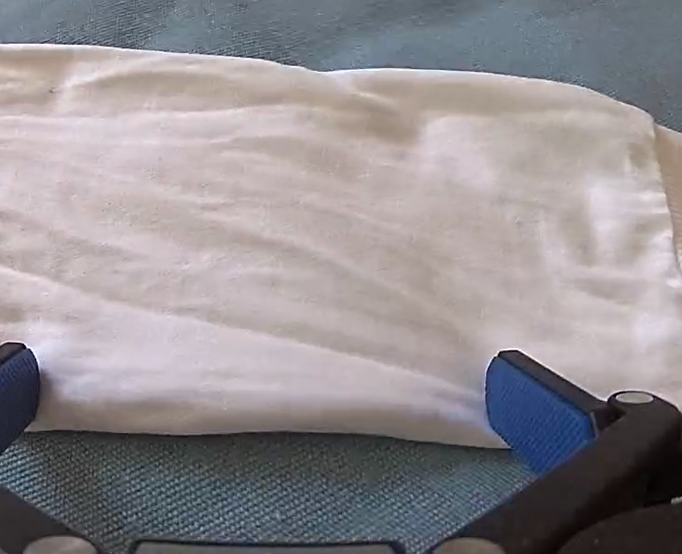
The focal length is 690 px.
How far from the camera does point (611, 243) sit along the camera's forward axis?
0.173 metres

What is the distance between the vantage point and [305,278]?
0.516ft

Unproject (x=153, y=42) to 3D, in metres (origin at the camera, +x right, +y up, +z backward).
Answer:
(-0.061, 0.076, -0.211)

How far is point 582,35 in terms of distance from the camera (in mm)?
237

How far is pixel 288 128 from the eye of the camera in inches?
7.17

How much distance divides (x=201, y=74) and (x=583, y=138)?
0.367 feet

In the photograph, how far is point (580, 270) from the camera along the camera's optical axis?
0.169 m

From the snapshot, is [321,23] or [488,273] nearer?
[488,273]

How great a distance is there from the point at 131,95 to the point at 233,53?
3.9cm

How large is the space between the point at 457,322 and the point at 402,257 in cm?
2.0

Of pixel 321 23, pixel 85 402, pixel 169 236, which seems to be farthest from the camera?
pixel 321 23

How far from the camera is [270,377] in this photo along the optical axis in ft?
0.479

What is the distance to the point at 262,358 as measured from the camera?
0.148 m

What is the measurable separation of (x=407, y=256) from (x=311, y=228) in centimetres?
2.4

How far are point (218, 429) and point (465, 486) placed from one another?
5.5 cm

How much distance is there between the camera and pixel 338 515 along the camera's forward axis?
0.468ft

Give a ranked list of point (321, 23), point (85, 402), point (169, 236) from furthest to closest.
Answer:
point (321, 23)
point (169, 236)
point (85, 402)

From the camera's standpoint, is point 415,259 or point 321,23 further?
point 321,23

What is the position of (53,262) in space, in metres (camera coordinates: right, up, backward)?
(-0.068, 0.003, -0.155)

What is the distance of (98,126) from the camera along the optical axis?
0.595ft

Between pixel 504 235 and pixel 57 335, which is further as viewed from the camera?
pixel 504 235

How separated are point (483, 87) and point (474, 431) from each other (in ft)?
0.326

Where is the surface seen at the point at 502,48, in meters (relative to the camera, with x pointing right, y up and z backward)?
(0.057, 0.077, -0.226)
